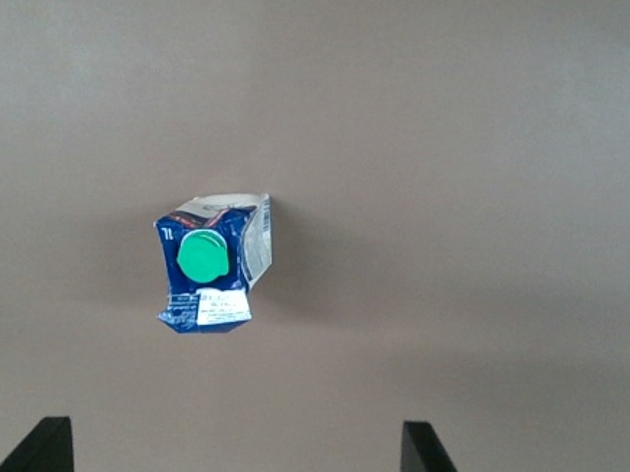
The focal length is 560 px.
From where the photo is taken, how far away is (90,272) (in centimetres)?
55.6

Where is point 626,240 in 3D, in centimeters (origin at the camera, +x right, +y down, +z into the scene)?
(30.1, 0.4, 55.9)

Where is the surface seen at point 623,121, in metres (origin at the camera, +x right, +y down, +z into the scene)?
(0.289, -0.108, 0.541)

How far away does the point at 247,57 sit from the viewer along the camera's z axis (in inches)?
20.67

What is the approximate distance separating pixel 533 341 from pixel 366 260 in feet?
0.616

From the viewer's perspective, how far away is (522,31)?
526 millimetres

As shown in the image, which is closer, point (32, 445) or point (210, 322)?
point (32, 445)

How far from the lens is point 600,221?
0.555 meters

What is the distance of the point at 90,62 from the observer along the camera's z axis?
52.3 centimetres

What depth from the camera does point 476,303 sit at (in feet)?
1.859

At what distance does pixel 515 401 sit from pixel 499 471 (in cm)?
7.8

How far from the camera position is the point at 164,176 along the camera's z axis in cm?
54.2

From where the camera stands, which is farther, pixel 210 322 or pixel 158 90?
pixel 158 90

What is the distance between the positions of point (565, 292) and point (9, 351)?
57.2 centimetres

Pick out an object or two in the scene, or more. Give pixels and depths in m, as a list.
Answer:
- milk (211, 263): 0.356 m

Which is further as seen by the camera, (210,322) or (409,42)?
(409,42)

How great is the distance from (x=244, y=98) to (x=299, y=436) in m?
0.350

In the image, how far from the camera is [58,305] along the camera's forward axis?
0.561m
